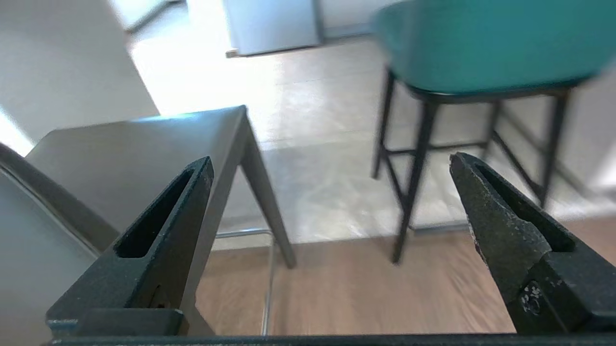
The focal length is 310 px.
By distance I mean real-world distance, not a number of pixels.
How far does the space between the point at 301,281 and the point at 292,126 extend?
813mm

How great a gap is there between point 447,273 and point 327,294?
1.120 feet

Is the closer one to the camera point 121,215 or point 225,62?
point 121,215

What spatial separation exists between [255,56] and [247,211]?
1.48 meters

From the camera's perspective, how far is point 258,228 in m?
1.07

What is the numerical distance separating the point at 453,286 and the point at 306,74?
1.47 meters

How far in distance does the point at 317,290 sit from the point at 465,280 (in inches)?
15.94

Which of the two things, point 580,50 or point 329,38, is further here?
point 329,38

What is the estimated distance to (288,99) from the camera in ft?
5.59

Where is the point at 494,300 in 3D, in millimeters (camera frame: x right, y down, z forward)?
(481, 328, 792)

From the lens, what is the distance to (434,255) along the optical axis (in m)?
0.91

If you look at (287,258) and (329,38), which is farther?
(329,38)

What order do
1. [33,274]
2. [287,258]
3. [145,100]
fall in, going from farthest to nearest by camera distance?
[145,100], [287,258], [33,274]

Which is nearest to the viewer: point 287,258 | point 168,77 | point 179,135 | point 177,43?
point 179,135

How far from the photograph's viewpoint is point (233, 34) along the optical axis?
218.0 centimetres

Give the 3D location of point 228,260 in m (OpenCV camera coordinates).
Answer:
(-0.257, 0.278, 0.993)

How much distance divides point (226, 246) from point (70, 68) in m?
0.71

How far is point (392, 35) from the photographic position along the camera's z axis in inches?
25.13

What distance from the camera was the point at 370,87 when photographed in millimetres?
1678

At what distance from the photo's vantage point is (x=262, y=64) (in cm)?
211.5

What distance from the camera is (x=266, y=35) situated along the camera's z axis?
7.156 feet

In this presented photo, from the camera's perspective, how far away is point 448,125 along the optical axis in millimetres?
1348

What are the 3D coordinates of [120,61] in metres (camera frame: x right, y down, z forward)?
(-0.686, -0.411, 1.121)
